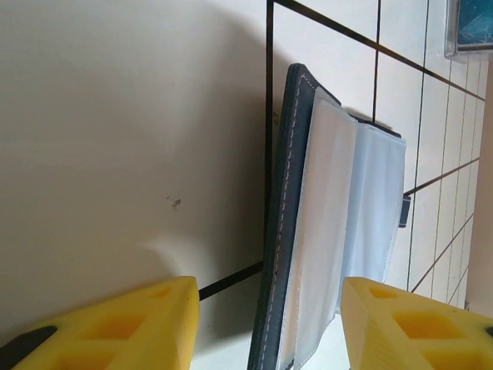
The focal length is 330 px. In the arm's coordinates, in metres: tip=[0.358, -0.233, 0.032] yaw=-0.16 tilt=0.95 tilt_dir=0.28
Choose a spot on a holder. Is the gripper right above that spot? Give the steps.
Holder: at (333, 221)
Spot straight below the gripper: (258, 287)
Gap right in the picture ≈ 0.050 m
Gap up in the picture ≈ 0.009 m
Picture right, in the arm's axes = (cos(yaw), sin(yaw)) = (cos(-0.16), sin(-0.16)) = (0.987, -0.159)
Picture up, in the arm's axes = (-sin(yaw), cos(yaw)) = (0.159, 0.987)
Move = gap right · picture right + gap up · picture up = 0.050 · (0.987, -0.159) + 0.009 · (0.159, 0.987) = (0.051, 0.001) m
New position = tip + move = (0.358, -0.233) + (0.051, 0.001) = (0.409, -0.232) m
Length of the move = √(0.051² + 0.001²) = 0.051 m
Lined up (within 0.02 m)? 0.051 ≥ 0.02, so no
